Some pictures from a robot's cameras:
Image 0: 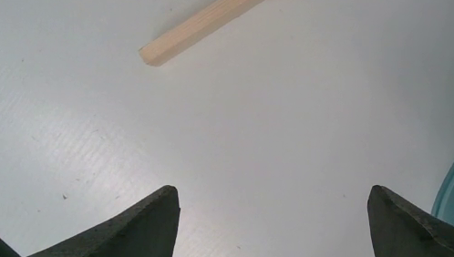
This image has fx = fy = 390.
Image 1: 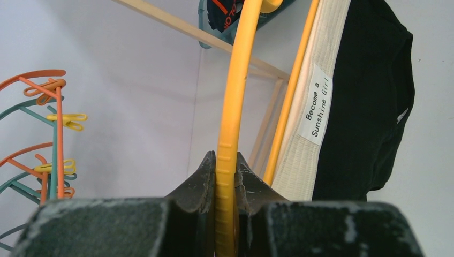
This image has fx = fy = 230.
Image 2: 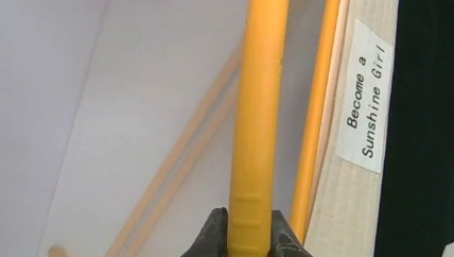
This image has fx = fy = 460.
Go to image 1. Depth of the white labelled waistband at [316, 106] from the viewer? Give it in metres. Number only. 0.189
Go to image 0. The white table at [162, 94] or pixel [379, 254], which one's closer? pixel [379, 254]
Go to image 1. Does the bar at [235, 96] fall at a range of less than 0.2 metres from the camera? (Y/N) Y.
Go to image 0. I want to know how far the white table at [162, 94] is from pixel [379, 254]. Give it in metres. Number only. 0.232
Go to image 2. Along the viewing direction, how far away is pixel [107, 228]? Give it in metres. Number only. 0.675
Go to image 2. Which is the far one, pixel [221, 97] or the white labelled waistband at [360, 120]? pixel [221, 97]
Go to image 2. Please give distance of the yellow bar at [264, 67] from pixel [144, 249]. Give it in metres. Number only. 0.555
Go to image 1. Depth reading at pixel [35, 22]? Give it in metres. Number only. 0.560
